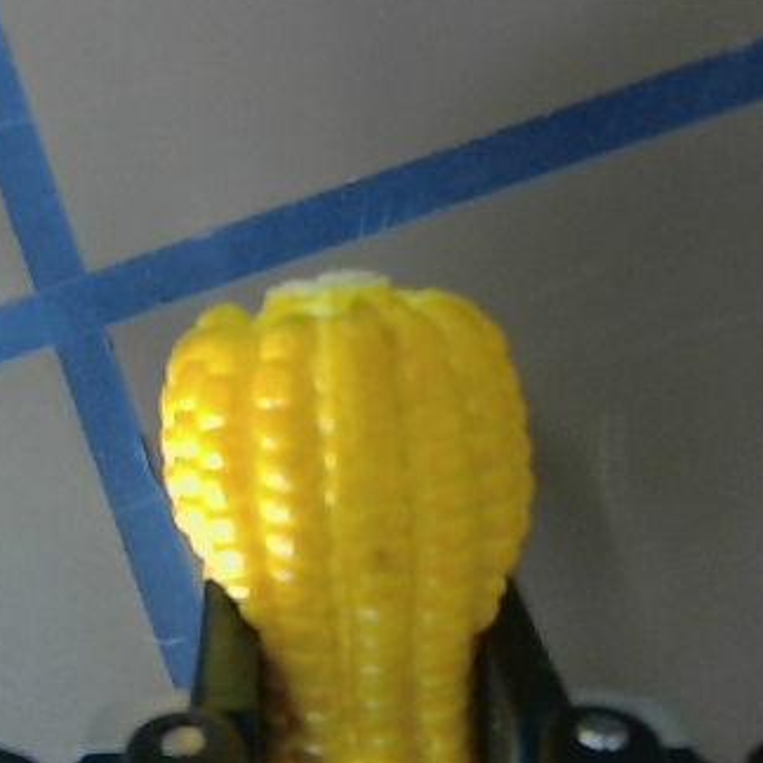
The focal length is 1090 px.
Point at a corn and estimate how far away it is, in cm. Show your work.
Position in the image: (347, 474)
Edge pixels: (191, 543), (519, 543)
Size in pixels = 519 - 191 = 328 px
Real size ≈ 4.4 cm
Distance = focal length × real size / size in pixels = 1090 × 4.4 / 328 = 14.6 cm
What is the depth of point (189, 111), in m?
0.186
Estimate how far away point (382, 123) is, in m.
0.184
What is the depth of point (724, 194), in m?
0.181
